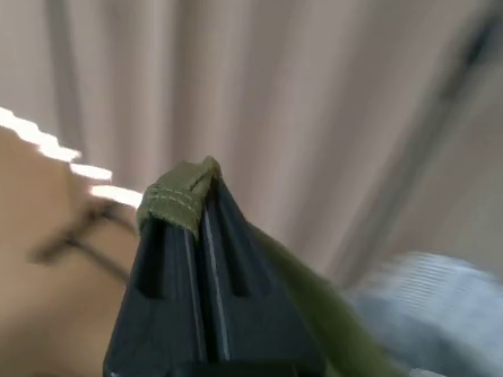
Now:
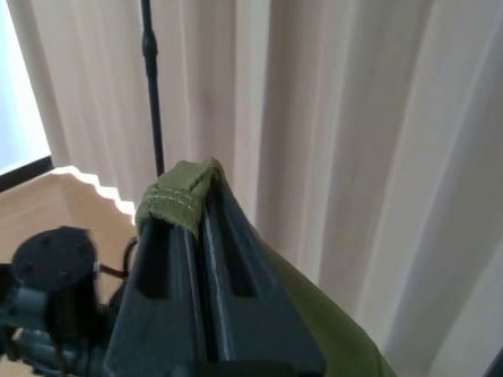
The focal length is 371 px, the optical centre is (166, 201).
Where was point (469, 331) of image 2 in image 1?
[339, 232]
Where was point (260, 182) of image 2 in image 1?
[170, 100]
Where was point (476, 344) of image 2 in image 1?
[342, 243]
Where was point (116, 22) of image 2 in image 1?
out of view
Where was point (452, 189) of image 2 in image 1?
[335, 103]
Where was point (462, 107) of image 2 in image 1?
[349, 24]
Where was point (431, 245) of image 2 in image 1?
[315, 157]
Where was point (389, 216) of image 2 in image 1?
[284, 133]
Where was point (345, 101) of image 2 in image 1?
[251, 15]
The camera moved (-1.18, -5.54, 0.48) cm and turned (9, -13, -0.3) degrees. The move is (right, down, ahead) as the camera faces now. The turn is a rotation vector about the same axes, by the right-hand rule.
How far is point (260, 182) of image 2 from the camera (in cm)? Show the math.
Same point in image 1: (170, 100)
Lens distortion: small
Without the rotation = (170, 100) rotated by (-9, 13, 0.3) degrees = (255, 159)
Disparity in y = 159 - 182 = -23 px
Pixels from centre = 159 - 201 = -42 px
Depth = (focal length * move down - pixels from centre * move ahead) / disparity = (371 * (-5.54) - (-42) * 0.48) / (-23) = (-2055.34 - (-20.16)) / (-23) = -2035.18 / (-23) = 88.5 cm
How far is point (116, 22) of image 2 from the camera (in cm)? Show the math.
Same point in image 1: out of view, so can't triangulate
Estimated depth ~ 111.7 cm
